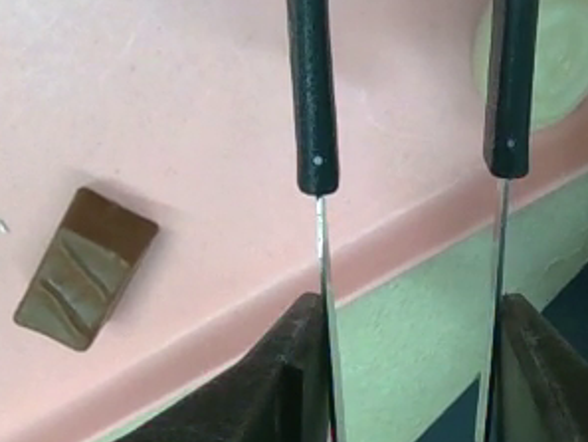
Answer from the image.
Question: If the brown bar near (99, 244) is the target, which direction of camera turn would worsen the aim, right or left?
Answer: right

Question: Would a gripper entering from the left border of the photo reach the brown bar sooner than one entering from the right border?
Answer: yes

